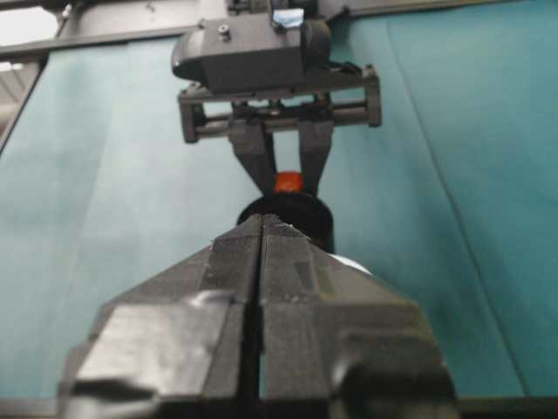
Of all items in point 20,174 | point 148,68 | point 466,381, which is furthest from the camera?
point 148,68

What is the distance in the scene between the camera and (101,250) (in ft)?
1.581

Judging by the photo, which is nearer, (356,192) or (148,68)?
(356,192)

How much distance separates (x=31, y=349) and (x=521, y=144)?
48.1 centimetres

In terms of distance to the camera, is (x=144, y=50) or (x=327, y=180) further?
(x=144, y=50)

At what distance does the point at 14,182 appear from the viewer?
564 mm

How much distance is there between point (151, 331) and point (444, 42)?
28.30 inches

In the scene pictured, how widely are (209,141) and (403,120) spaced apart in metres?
0.208

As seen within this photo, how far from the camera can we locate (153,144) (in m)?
0.590

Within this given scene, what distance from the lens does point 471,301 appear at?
41.1 cm

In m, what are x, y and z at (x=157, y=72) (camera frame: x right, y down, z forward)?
(-0.171, -0.209, 0.701)

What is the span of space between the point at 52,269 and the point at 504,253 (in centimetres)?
38.2

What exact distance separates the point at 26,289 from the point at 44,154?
0.197 meters

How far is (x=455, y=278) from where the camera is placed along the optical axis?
1.403ft

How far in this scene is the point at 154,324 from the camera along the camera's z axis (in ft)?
0.204

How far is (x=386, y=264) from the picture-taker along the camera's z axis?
44.3 cm

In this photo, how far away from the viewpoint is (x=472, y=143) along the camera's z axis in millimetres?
546

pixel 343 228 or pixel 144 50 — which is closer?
pixel 343 228

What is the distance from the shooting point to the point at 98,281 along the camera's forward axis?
45.7cm

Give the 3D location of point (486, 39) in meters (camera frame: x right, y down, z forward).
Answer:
(0.251, -0.251, 0.693)

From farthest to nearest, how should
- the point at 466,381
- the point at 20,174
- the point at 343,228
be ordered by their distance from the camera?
1. the point at 20,174
2. the point at 343,228
3. the point at 466,381

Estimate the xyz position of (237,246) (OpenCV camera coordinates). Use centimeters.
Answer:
(-0.9, 0.2, 9.8)

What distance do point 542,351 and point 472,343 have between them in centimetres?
4.8
